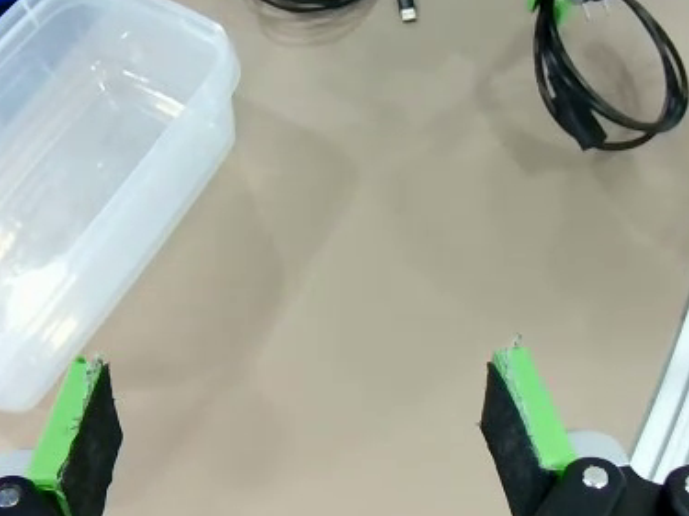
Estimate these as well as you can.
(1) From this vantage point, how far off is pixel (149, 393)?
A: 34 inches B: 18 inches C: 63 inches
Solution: B: 18 inches
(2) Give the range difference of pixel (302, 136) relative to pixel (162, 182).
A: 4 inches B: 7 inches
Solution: A: 4 inches
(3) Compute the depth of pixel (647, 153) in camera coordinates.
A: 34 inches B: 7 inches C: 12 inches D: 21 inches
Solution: D: 21 inches
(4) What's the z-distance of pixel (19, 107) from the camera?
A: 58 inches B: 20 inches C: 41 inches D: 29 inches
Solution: B: 20 inches
